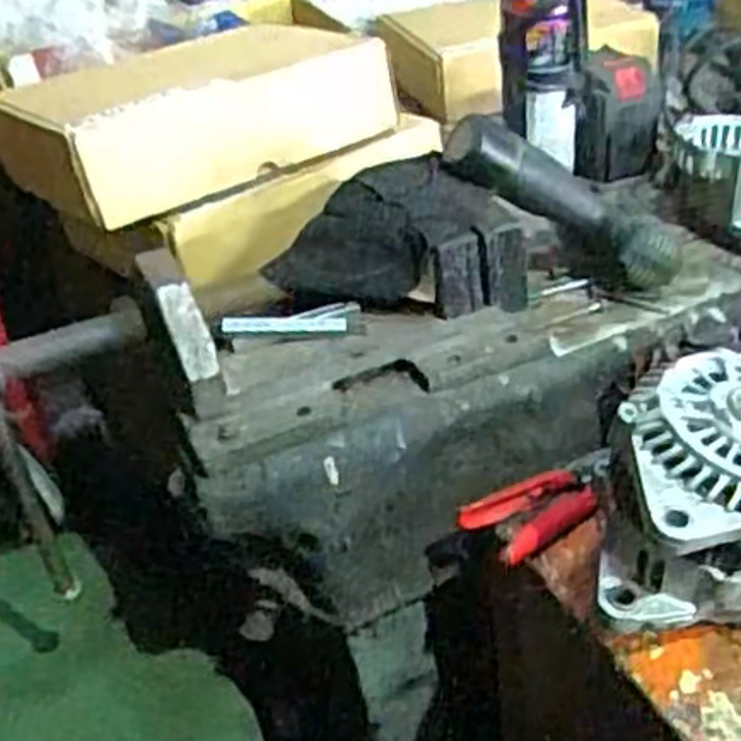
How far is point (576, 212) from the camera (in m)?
0.77
